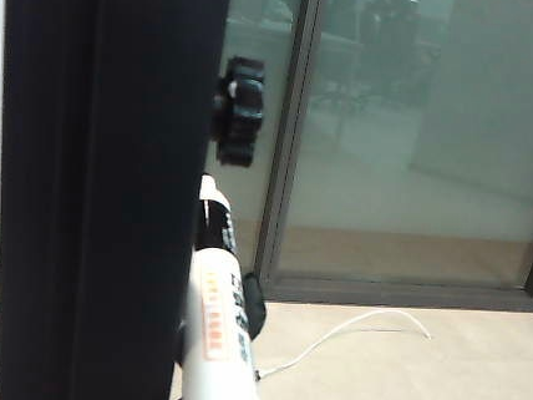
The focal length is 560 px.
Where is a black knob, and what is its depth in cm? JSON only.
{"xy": [238, 95], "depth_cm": 10.8}
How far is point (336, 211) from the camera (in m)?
1.801
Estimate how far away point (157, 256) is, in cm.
11.2
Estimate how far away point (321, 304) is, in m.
1.927
